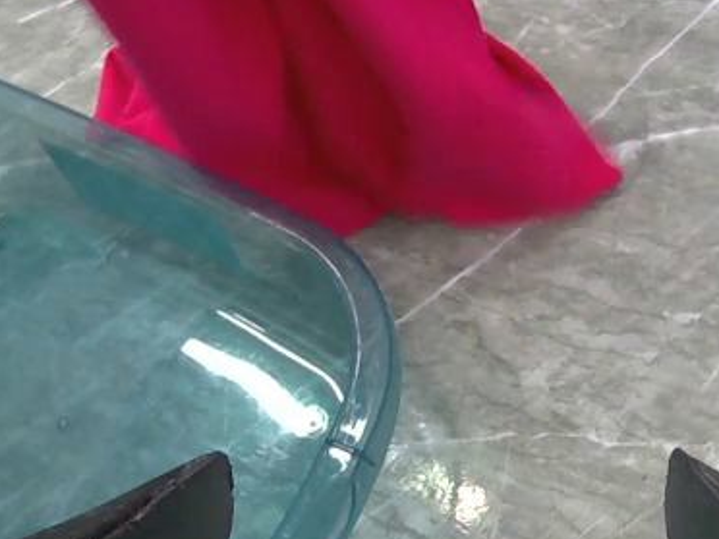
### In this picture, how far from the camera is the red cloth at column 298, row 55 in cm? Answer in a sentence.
It's roughly 32.0 cm from the lens.

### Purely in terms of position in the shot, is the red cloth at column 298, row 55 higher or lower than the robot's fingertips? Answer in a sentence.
In the shot, the red cloth at column 298, row 55 appears higher than the robot's fingertips.

